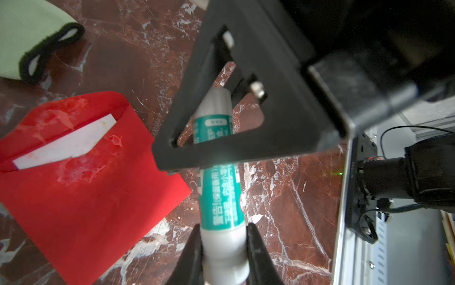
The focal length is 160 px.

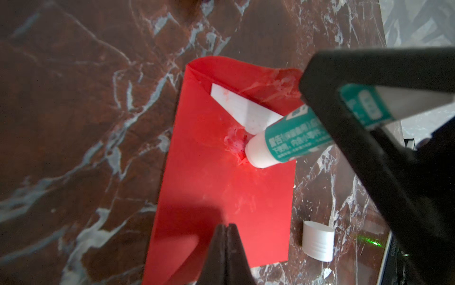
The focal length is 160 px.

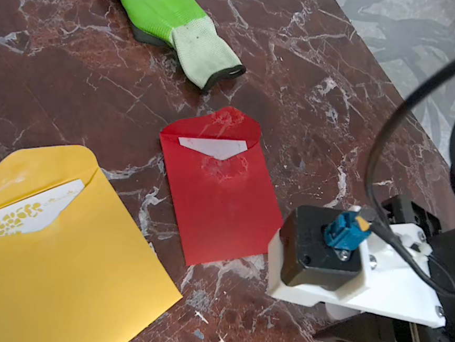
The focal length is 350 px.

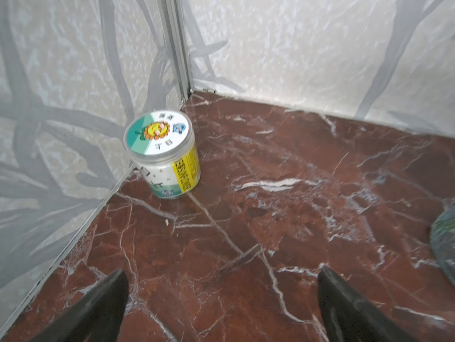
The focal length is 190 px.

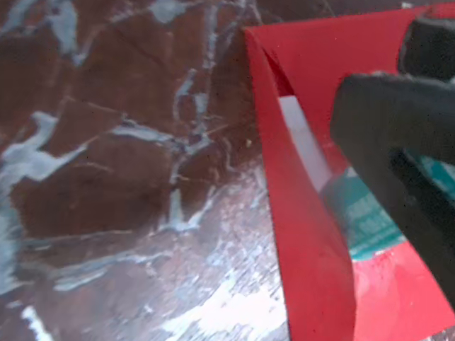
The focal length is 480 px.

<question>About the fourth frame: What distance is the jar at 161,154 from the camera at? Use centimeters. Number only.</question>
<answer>21.1</answer>
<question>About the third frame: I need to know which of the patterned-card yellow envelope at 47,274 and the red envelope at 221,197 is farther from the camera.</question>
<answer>red envelope</answer>
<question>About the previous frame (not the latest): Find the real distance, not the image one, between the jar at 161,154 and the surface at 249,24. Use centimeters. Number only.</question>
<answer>29.3</answer>
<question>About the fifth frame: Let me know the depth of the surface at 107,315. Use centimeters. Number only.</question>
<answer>14.0</answer>
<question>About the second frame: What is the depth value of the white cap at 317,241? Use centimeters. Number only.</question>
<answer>13.1</answer>
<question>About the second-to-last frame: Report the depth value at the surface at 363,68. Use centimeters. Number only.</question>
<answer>34.5</answer>
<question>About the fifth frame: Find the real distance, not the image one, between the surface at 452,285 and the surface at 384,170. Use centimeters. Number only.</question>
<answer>2.4</answer>
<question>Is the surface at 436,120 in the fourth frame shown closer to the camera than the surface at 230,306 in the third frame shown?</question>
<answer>no</answer>
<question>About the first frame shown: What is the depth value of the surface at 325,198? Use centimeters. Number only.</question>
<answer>26.7</answer>
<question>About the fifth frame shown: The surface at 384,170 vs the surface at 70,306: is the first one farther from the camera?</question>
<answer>no</answer>
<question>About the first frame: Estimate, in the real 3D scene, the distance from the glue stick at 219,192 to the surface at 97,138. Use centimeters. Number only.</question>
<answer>14.0</answer>
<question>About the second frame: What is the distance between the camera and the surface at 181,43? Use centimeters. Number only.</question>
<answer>9.1</answer>
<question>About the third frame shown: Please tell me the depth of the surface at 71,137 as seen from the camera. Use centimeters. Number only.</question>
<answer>27.1</answer>
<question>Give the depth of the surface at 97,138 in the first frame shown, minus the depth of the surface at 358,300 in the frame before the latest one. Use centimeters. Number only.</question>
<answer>7.3</answer>
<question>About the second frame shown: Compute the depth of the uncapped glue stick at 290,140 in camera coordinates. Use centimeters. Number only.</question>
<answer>8.2</answer>
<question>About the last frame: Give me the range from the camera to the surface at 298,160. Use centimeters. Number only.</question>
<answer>12.8</answer>
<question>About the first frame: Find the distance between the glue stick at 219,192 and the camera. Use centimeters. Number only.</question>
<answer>7.3</answer>
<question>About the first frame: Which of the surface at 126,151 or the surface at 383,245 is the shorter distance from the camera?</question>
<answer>surface at 126,151</answer>
